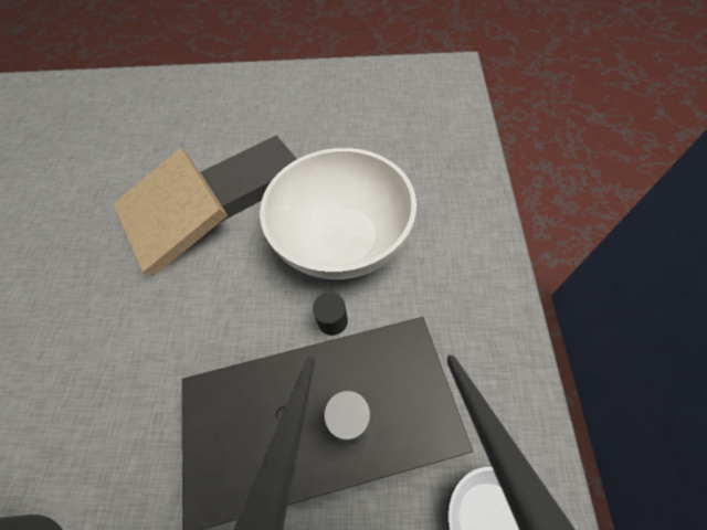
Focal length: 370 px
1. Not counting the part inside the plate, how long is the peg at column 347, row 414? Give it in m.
0.03m.
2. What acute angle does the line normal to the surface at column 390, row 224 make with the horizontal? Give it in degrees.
47°.
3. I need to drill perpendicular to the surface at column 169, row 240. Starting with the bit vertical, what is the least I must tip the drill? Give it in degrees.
17°.
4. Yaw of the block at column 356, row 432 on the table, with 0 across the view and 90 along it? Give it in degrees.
14°.
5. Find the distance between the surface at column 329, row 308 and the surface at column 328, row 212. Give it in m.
0.10m.
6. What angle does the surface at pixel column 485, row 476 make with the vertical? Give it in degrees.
22°.
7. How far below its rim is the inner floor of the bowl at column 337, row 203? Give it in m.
0.04m.
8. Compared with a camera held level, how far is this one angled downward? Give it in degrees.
60°.
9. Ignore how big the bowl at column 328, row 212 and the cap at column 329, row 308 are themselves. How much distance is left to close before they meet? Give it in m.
0.01m.
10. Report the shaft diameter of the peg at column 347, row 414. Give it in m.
0.02m.
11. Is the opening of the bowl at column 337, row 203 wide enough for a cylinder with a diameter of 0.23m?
No.
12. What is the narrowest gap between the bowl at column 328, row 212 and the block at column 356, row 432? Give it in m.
0.04m.
